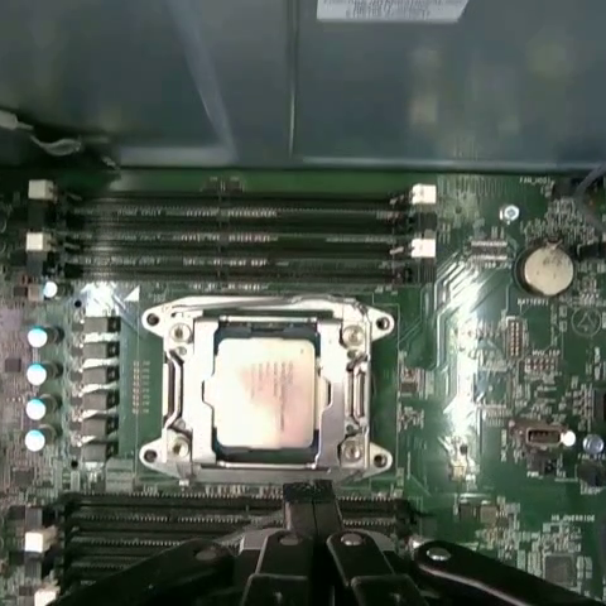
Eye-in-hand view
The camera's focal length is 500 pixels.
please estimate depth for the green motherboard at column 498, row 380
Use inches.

8.1 inches

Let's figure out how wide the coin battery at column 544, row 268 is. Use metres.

0.022 metres

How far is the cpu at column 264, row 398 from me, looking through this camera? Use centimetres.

19.7 centimetres

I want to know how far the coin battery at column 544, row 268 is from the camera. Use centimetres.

20.0 centimetres

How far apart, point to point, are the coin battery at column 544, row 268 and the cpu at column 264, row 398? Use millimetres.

124 millimetres

